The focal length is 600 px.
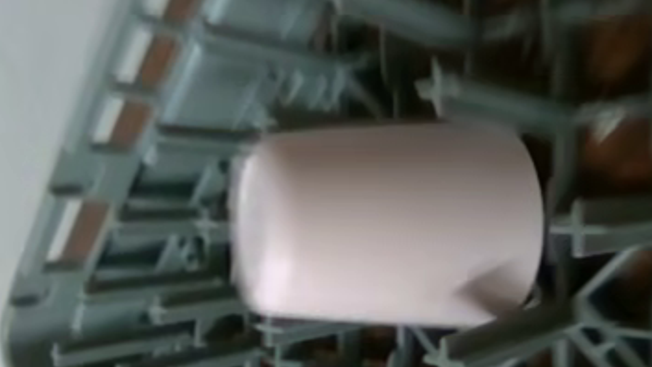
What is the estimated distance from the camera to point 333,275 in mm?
167

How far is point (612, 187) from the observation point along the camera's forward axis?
0.696 ft

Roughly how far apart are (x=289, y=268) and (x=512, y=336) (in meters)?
0.072

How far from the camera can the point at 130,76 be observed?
1.004 ft

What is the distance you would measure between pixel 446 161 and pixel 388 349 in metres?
0.147

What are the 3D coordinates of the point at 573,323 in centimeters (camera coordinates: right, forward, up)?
(8.8, 20.3, -5.0)

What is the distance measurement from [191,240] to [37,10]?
0.176 meters

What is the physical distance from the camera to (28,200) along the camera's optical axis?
1.668ft

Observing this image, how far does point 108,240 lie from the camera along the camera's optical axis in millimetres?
378

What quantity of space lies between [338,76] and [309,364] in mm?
138

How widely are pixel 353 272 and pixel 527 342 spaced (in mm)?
63

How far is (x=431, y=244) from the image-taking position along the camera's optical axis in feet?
0.539

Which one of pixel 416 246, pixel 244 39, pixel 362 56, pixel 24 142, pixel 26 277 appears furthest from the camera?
pixel 24 142

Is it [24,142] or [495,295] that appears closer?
[495,295]

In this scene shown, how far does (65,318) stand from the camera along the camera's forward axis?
0.405m

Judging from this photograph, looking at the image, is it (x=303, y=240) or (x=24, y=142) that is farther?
(x=24, y=142)

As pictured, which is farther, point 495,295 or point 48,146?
point 48,146

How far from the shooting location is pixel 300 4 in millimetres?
313

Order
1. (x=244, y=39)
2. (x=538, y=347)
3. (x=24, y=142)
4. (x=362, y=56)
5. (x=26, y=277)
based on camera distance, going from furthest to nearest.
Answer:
(x=24, y=142) → (x=26, y=277) → (x=362, y=56) → (x=244, y=39) → (x=538, y=347)

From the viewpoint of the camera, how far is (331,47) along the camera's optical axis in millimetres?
304

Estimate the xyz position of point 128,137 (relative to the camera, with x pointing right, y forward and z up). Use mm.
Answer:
(-103, 329, 24)

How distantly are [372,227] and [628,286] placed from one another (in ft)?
0.341

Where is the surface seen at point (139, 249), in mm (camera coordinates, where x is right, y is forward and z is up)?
(-120, 398, -44)
